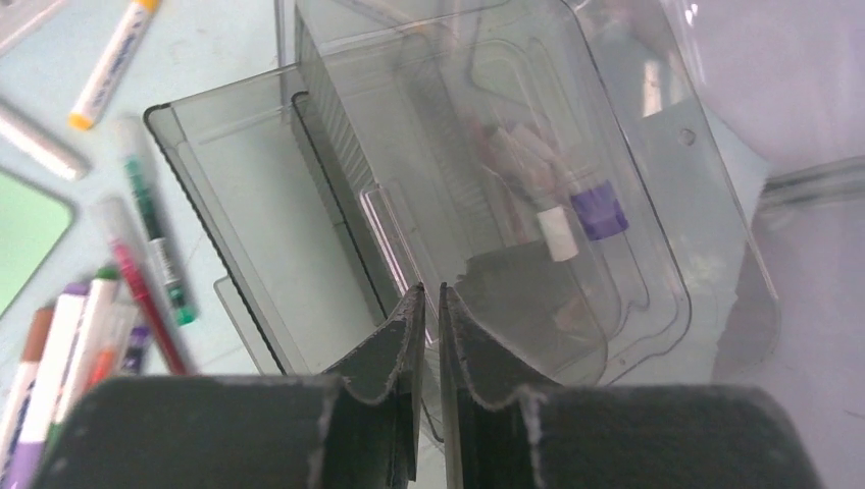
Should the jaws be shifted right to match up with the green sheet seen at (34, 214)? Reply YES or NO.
NO
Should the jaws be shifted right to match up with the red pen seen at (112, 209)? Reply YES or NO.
NO
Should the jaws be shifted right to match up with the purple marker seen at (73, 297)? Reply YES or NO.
NO
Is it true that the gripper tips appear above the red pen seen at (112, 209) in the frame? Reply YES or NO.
NO
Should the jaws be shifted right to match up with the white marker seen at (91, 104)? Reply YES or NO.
NO
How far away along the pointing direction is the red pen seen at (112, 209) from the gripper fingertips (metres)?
roughly 0.115 metres
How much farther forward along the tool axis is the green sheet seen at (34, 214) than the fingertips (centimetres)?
roughly 10.3 centimetres
